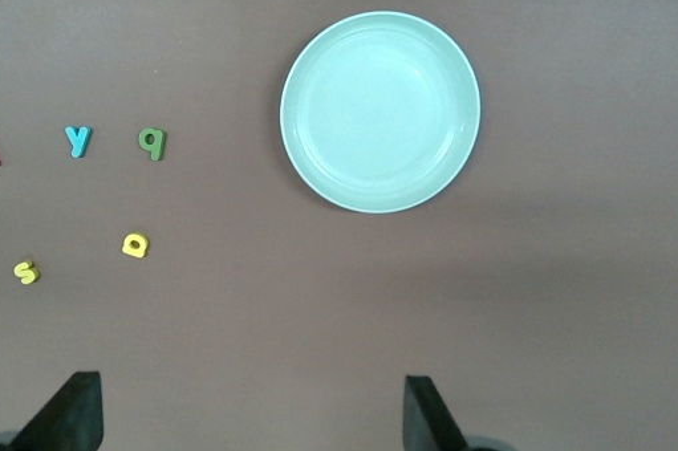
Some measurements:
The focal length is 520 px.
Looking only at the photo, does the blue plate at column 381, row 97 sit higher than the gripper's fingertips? Yes.
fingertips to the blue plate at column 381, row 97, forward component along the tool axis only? The axial distance from the jaws to the blue plate at column 381, row 97 is 37.8 cm.
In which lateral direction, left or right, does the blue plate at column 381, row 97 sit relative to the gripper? Relative to the gripper, the blue plate at column 381, row 97 is on the right.
